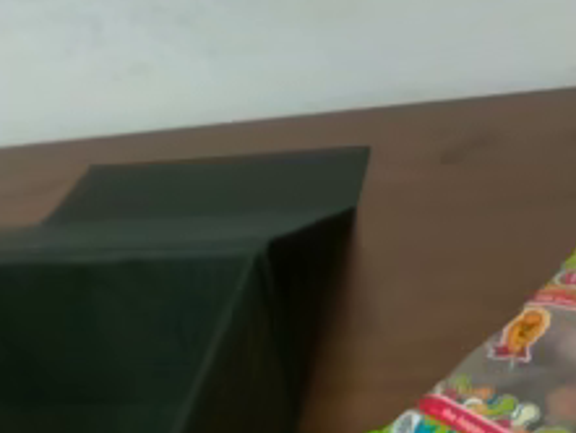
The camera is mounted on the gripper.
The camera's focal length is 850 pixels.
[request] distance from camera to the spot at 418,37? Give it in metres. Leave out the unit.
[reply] 0.586
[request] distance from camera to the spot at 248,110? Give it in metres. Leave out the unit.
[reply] 0.636
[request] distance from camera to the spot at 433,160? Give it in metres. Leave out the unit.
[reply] 0.528
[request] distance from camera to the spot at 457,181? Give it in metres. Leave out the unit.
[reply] 0.499
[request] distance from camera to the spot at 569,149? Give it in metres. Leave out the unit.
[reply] 0.504
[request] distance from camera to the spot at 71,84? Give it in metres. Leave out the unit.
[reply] 0.648
